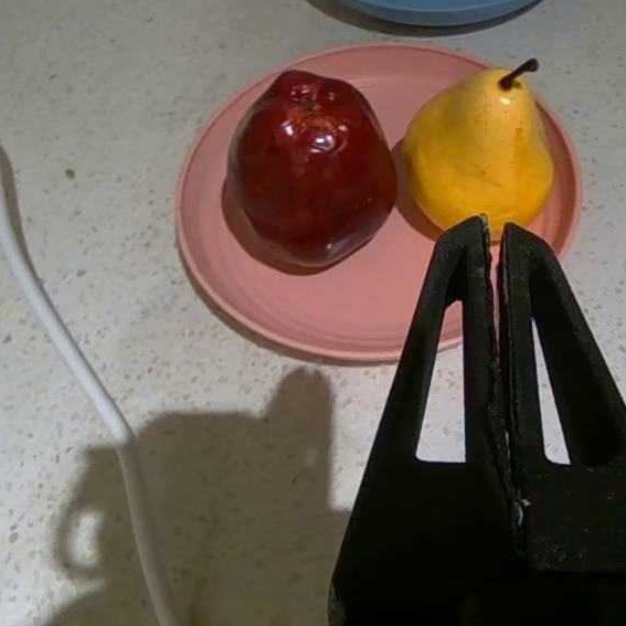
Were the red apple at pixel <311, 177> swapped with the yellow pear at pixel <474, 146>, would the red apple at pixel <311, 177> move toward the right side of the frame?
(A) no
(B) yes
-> (B)
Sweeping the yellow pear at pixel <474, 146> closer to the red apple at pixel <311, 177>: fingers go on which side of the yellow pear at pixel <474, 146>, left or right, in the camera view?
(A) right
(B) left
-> (A)
